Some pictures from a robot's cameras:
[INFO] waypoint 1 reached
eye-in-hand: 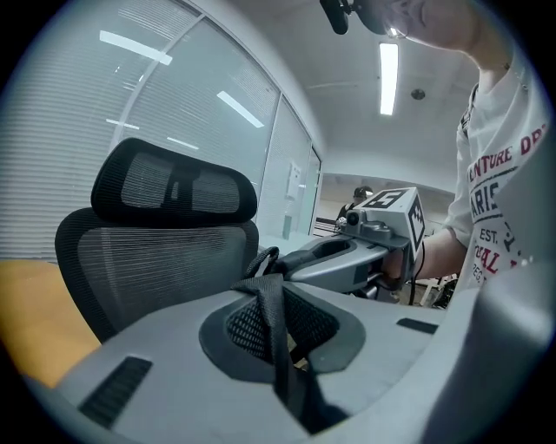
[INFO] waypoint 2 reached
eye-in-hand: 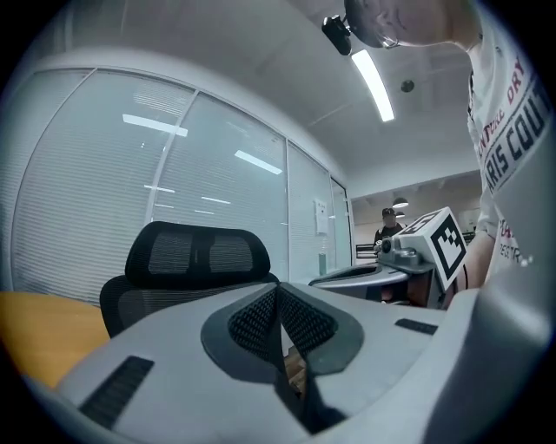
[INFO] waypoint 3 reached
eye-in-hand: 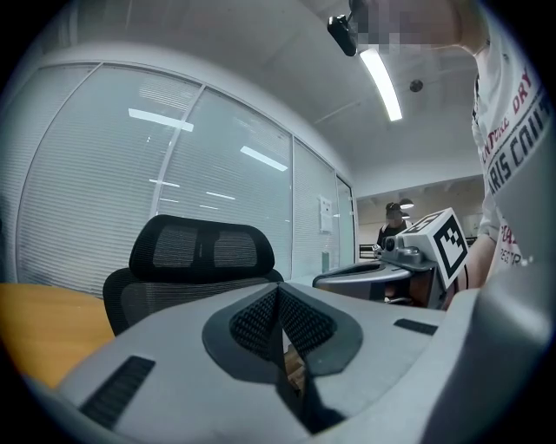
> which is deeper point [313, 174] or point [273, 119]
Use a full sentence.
Between point [273, 119] and point [313, 174], the one that lies farther from the camera is point [313, 174].
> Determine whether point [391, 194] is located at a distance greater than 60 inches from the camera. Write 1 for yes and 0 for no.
1
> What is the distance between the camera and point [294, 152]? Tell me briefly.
Looking through the camera, point [294, 152] is about 54.1 inches away.
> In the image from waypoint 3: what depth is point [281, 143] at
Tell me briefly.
Looking through the camera, point [281, 143] is about 49.6 inches away.
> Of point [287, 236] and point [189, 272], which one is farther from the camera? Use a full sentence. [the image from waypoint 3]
Of point [189, 272] and point [287, 236], the more remote from the camera is point [287, 236].
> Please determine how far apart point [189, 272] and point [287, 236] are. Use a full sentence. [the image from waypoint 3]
The actual distance between point [189, 272] and point [287, 236] is close to 36.8 inches.
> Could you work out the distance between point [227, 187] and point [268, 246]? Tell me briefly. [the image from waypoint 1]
The Euclidean distance from point [227, 187] to point [268, 246] measures 29.9 inches.
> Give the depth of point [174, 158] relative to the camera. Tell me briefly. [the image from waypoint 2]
The distance from the camera to point [174, 158] is 25.3 inches.
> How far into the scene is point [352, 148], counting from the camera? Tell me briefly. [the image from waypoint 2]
The camera is separated from point [352, 148] by 104.3 inches.
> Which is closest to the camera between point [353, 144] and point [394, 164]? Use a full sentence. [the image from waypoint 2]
The nearer to the camera, of point [353, 144] and point [394, 164], is point [394, 164].
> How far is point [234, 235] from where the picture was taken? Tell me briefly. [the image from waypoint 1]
Point [234, 235] is at a depth of 16.4 inches.
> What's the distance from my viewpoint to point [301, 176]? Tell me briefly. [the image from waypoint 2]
The camera sees point [301, 176] at a depth of 58.9 inches.
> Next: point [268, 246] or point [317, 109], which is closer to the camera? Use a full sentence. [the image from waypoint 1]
Between point [317, 109] and point [268, 246], the nearer to the camera turns out to be point [268, 246].
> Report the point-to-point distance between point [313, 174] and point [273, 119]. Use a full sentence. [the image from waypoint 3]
The vector from point [313, 174] to point [273, 119] has a length of 31.1 inches.
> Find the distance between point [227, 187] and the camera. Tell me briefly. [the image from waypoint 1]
The camera's distance to point [227, 187] comes out to 12.9 inches.
